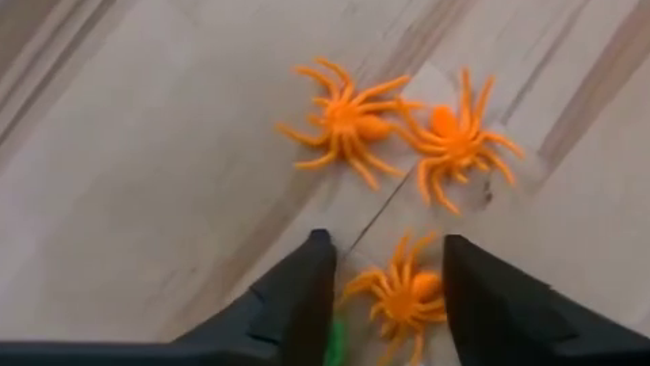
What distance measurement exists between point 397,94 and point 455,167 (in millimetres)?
21

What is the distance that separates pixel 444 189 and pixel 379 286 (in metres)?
0.027

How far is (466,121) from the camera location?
9.8cm

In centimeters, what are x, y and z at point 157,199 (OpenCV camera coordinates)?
(-3.7, 0.4, 10.0)

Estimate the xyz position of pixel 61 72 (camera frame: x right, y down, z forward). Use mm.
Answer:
(-57, -24, 98)

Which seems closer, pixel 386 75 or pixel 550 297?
pixel 550 297

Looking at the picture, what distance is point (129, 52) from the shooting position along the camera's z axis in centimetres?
9.8

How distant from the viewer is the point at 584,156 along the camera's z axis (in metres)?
0.099

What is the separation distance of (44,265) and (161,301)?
2.7cm

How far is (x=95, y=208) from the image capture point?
3.93 inches

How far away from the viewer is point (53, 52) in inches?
3.84

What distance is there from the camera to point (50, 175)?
0.326ft

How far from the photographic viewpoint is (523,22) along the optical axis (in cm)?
9.7

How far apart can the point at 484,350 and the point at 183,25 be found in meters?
0.090

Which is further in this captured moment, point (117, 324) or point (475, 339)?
point (117, 324)

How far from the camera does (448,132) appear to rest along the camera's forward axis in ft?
0.319

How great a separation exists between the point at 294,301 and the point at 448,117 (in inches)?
2.15

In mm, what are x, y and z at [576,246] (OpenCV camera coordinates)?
(60, 15, 100)

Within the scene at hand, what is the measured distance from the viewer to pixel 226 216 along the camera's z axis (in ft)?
0.328

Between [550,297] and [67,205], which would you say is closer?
[550,297]

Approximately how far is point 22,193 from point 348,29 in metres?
0.080
